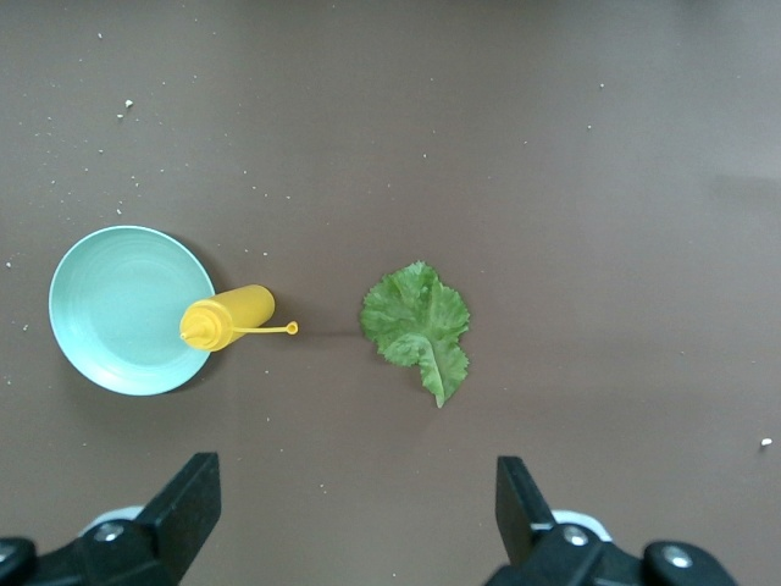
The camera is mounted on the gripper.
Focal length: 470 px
If the photo were mistakenly rotated 180 degrees and then flipped left-to-right, which side of centre would the yellow squeeze bottle at (226,318) be on, right or left?
[a] left
[b] right
a
If a pointer landed on the green lettuce leaf when it was meant for the yellow squeeze bottle at (226,318), which direction would correct it, left or right?
[a] right
[b] left
b
Which way, right or left, should a helper shove the green lettuce leaf, as seen by the camera, so the gap between it and the gripper shrinks?
[a] left
[b] right
a
